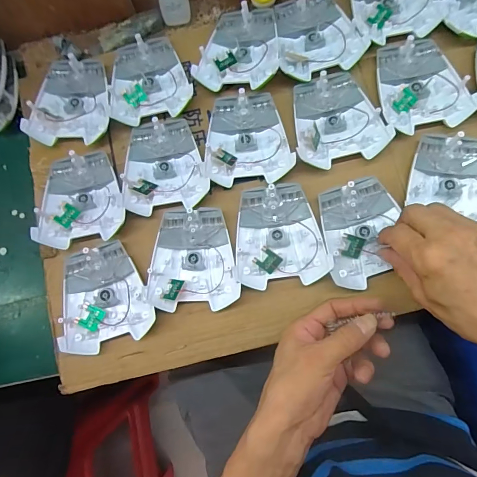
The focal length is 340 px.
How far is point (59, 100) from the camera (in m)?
0.402
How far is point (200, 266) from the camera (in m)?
0.361
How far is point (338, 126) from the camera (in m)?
0.374
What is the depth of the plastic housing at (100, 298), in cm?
37.5
